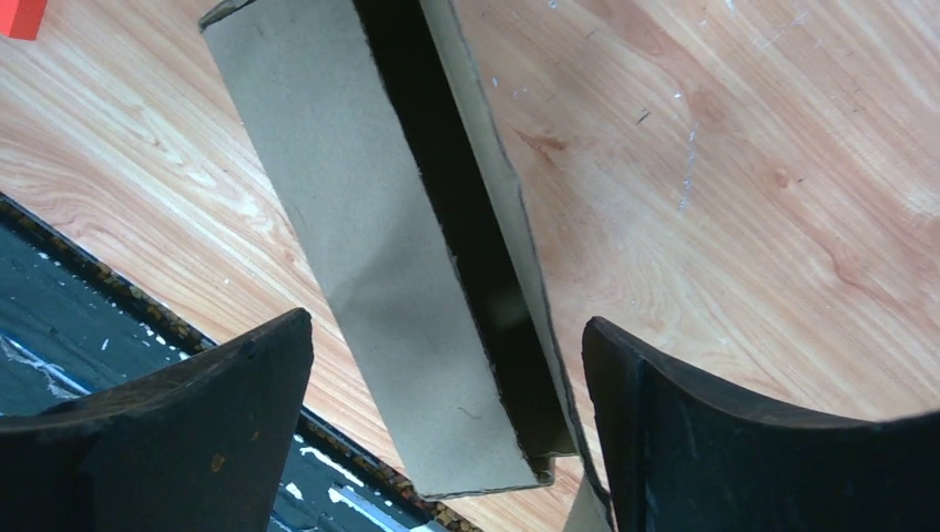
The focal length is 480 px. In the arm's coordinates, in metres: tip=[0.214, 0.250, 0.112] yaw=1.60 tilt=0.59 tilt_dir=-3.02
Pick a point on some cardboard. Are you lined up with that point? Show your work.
Cardboard: pixel (468, 409)
Where the gripper would land: (447, 318)
Gap right in the image: about 0.006 m
Gap up in the image: about -0.032 m
Image right, in the arm's axes = (cos(yaw), sin(yaw)) = (cos(1.60), sin(1.60)) = (-0.029, 1.000)
Image up, in the arm's axes = (-sin(yaw), cos(yaw)) = (-1.000, -0.029)
Move = gap right * image right + gap up * image up = 0.006 * (-0.029, 1.000) + (-0.032) * (-1.000, -0.029) = (0.032, 0.007) m
Target = tip + move = (0.214, 0.250) + (0.032, 0.007) = (0.246, 0.257) m
Distance to move = sqrt(0.032^2 + 0.007^2) = 0.033 m
Lined up (within 0.02 m)? 0.033 >= 0.02, so no
